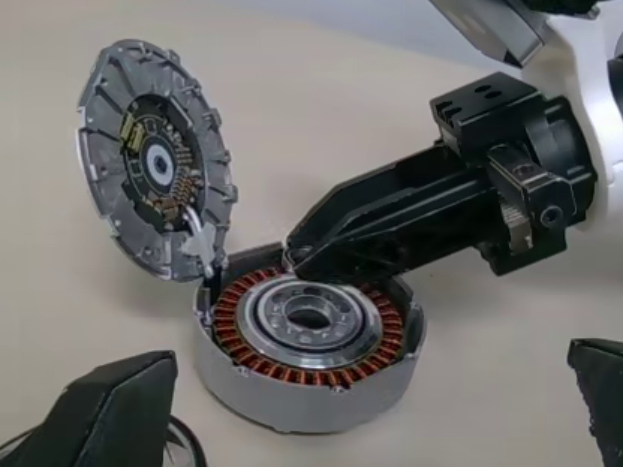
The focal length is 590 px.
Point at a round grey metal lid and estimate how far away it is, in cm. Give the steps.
Position in the image: (155, 159)
Opposite edges: (124, 40), (187, 280)
Size in the image = sqrt((187 - 124)**2 + (280 - 40)**2) = 248 px
True size ~ 8.5 cm
Depth = focal length * true size / size in the image = 590 * 8.5 / 248 = 20.2 cm
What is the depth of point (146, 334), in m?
0.233
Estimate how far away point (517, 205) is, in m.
0.184
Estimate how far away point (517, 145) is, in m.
0.195
